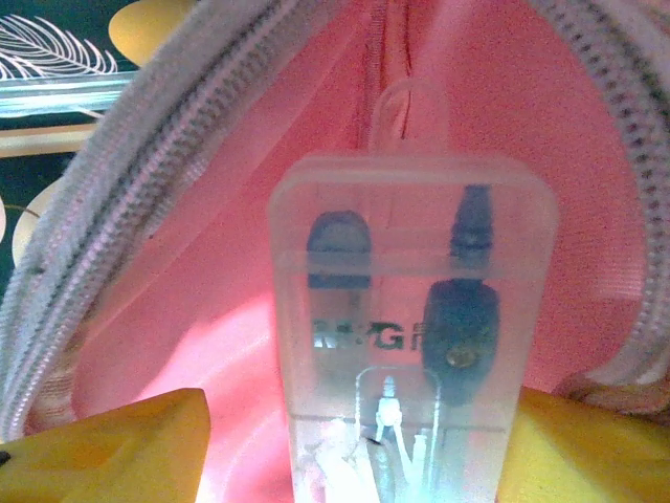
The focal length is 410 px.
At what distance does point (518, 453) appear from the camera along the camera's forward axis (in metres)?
0.077

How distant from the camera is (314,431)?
0.084 metres

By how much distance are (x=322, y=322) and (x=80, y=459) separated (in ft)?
0.145

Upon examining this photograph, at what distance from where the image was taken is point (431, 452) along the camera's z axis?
0.082m

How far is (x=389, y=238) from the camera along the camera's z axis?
0.218ft

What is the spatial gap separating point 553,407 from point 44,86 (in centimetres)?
80.5

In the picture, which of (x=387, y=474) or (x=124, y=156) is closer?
(x=124, y=156)

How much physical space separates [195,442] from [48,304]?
0.131ft

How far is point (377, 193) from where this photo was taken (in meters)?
0.065

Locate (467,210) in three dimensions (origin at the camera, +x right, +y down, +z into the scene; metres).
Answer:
(0.020, -0.007, 0.063)

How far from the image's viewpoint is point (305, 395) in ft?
0.265

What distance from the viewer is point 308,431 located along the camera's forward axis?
8.4 centimetres

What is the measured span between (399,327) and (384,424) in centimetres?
2.2

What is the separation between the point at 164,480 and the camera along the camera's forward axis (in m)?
0.073

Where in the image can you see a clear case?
[414,315]

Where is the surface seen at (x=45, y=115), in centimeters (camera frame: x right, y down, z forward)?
(-46.7, -22.6, 66.1)

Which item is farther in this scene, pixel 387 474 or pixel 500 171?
pixel 387 474
